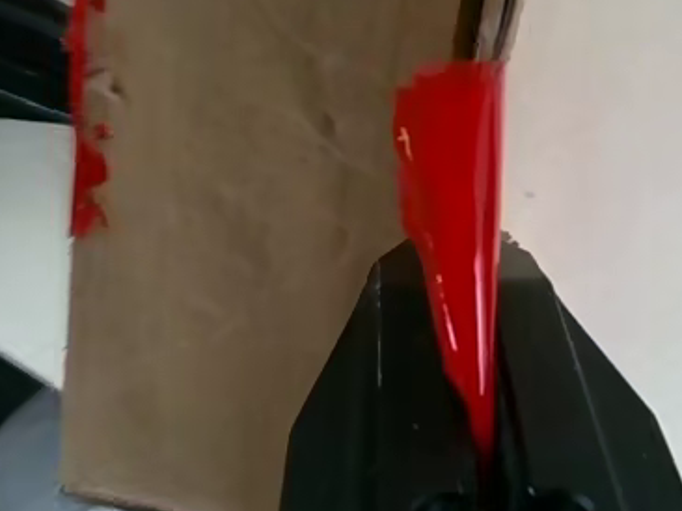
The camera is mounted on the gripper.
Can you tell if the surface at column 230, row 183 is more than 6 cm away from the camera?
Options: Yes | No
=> Yes
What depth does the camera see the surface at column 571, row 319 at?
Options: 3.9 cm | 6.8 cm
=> 6.8 cm
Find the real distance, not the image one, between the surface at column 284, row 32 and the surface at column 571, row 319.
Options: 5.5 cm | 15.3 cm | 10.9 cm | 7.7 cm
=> 5.5 cm
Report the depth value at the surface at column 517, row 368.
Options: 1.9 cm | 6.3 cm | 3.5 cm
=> 6.3 cm
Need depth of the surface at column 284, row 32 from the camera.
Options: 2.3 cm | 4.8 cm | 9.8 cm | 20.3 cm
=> 9.8 cm
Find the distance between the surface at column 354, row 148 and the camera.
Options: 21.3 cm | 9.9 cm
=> 9.9 cm
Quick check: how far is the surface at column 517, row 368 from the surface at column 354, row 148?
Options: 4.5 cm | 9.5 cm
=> 4.5 cm
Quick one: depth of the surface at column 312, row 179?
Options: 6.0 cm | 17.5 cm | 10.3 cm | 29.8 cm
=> 10.3 cm
